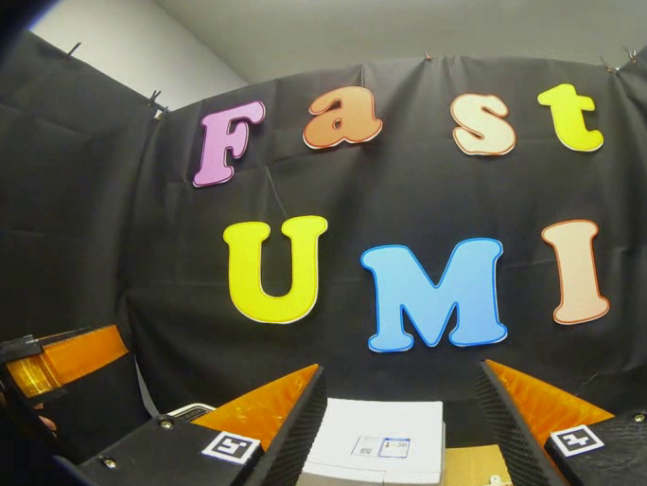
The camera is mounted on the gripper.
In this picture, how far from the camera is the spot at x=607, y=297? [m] 0.486 m
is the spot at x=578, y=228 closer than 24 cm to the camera no
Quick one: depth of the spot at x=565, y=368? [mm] 504 mm
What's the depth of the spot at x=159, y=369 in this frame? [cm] 75.7 cm
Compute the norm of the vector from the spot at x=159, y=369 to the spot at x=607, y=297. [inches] 50.3 in
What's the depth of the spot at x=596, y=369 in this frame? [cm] 46.1 cm
